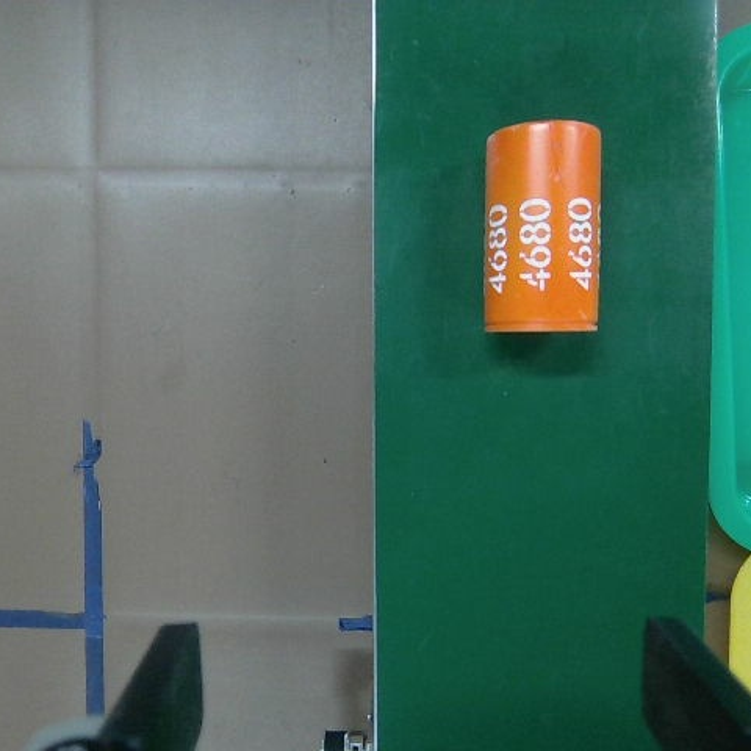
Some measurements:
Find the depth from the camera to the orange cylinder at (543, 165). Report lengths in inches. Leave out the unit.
10.8
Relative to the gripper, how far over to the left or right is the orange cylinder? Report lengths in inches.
right 2.2
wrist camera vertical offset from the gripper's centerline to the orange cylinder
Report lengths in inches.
up 5.0
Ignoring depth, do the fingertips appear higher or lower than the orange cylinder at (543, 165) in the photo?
lower
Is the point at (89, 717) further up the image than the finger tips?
no
